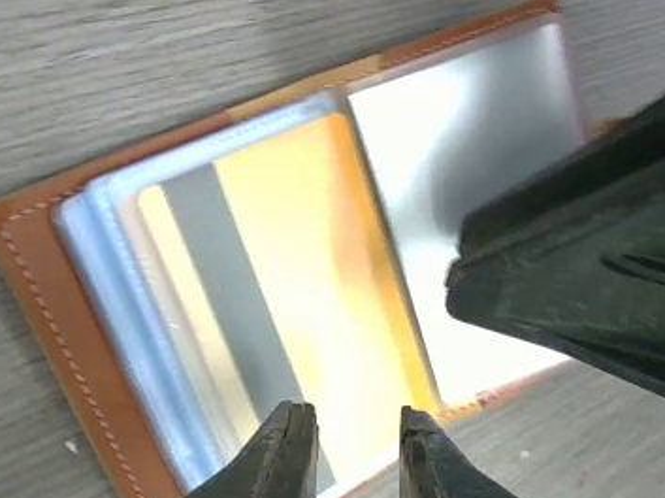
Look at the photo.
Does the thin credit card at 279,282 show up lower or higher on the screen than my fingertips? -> In the photo, the thin credit card at 279,282 appears higher than the fingertips.
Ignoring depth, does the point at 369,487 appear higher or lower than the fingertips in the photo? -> In the photo, the point at 369,487 appears lower than the fingertips.
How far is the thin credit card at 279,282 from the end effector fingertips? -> The gap from the gripper tips to the thin credit card at 279,282 is around 44 mm.
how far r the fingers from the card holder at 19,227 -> From the end effector fingertips to the card holder at 19,227 it is 77 mm.
